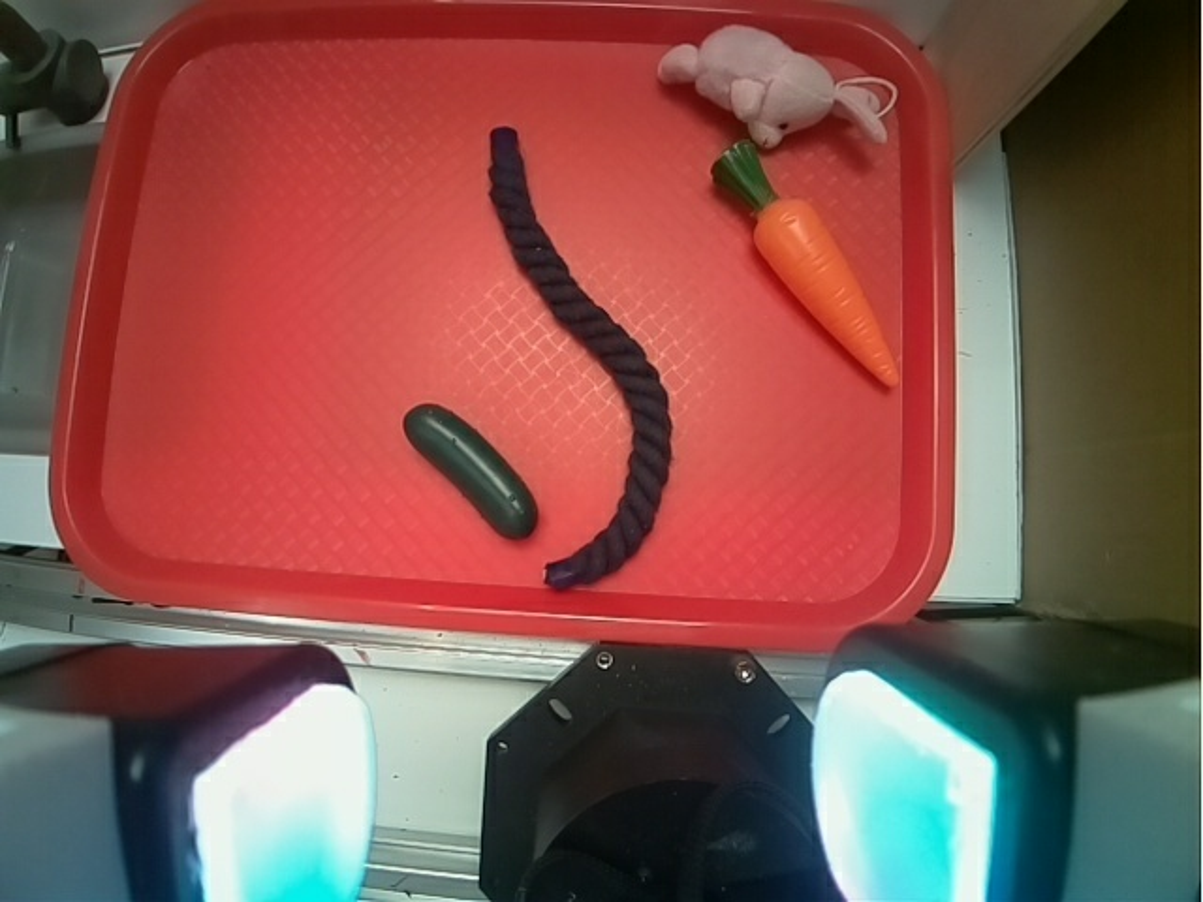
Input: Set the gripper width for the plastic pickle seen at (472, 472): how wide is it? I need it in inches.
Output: 0.9
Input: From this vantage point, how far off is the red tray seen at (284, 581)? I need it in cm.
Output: 28.1
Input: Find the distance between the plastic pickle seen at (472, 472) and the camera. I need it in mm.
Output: 272
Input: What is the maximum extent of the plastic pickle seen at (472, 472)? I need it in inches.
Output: 3.0
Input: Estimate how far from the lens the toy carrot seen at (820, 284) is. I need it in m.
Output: 0.273
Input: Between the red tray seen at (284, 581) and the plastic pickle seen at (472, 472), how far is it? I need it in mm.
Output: 102
